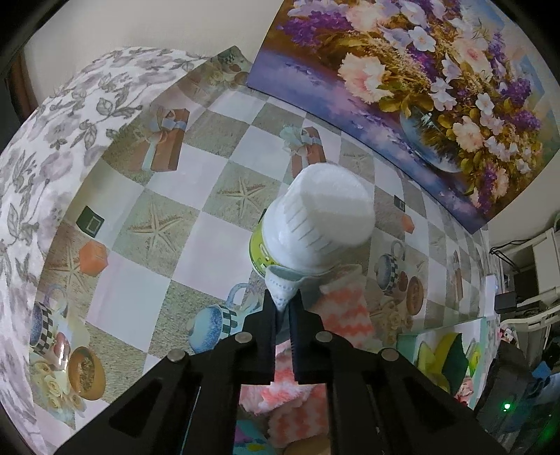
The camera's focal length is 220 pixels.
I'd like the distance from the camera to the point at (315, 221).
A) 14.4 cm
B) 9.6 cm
B)
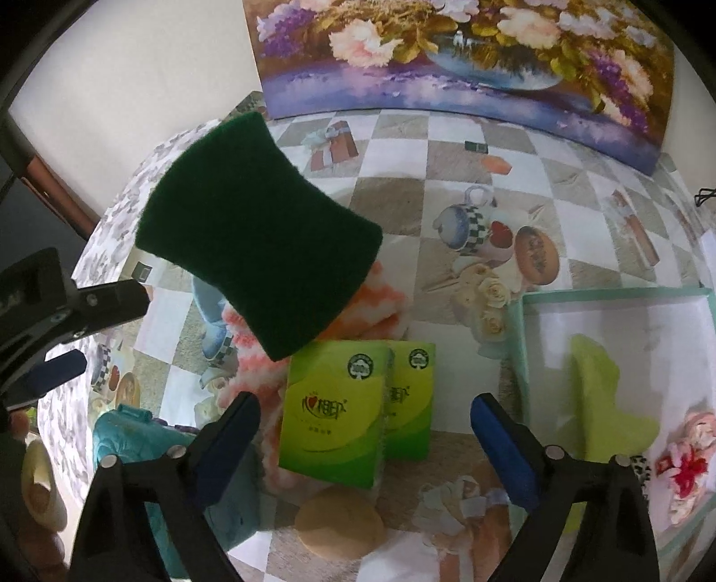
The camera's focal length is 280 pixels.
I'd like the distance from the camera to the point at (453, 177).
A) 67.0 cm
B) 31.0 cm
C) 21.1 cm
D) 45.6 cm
C)
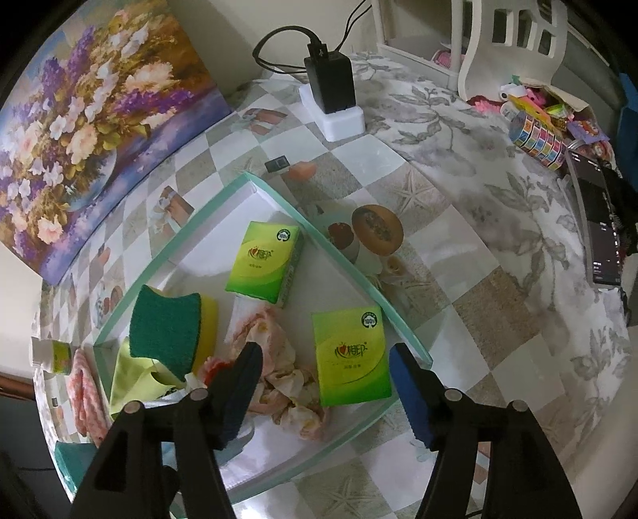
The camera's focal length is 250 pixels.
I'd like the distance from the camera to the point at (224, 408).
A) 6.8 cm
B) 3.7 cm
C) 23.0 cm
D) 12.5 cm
A)
